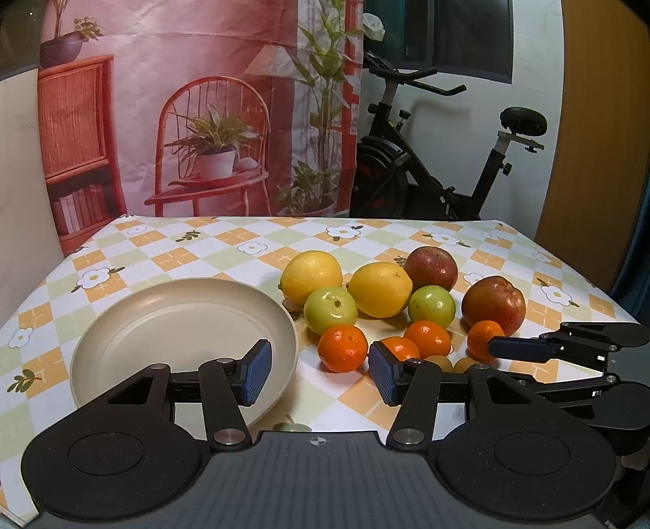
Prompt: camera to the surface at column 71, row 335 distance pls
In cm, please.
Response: The depth is 24.0 centimetres.

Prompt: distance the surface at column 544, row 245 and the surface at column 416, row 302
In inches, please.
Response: It's about 30.5 inches.

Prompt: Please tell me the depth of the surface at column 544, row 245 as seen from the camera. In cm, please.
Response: I'd say 74.3 centimetres.

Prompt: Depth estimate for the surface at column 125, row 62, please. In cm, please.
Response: Looks like 51.7 centimetres.

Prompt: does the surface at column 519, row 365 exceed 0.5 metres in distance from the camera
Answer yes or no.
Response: No.

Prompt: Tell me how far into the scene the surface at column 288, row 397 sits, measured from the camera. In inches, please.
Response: Somewhere near 8.5 inches.

